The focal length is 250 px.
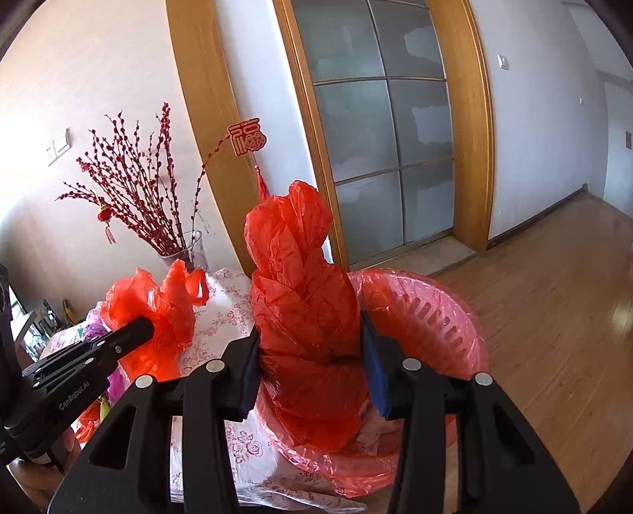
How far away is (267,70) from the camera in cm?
62.4

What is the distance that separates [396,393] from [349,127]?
121.4 cm

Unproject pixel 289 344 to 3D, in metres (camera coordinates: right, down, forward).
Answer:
(-0.010, 0.034, 0.092)

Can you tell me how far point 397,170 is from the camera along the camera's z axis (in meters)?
1.249

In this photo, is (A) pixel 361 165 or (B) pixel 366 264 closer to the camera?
(A) pixel 361 165

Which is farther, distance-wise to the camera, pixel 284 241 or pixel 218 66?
pixel 218 66

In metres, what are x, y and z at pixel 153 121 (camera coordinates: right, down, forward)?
(-0.535, -0.445, 0.595)

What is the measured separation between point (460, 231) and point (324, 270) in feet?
5.470

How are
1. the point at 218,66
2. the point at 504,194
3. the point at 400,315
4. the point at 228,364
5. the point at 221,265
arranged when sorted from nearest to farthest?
the point at 228,364, the point at 400,315, the point at 218,66, the point at 221,265, the point at 504,194

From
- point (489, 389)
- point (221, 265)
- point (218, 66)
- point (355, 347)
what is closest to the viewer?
point (489, 389)

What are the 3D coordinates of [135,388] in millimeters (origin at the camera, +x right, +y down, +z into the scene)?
(-59, 43, 56)

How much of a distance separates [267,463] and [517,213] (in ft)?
6.325

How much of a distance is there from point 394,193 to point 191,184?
3.419ft

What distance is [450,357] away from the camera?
288mm

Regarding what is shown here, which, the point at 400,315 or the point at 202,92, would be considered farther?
the point at 202,92

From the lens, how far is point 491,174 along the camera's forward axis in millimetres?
1064

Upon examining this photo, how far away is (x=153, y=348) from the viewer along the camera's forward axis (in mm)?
150

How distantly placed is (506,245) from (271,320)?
1.837 metres

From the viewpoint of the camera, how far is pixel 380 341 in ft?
0.298

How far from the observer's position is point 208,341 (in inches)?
12.97

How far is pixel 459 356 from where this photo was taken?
0.260 m

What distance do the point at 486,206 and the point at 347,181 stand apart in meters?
0.833

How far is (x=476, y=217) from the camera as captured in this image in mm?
1277
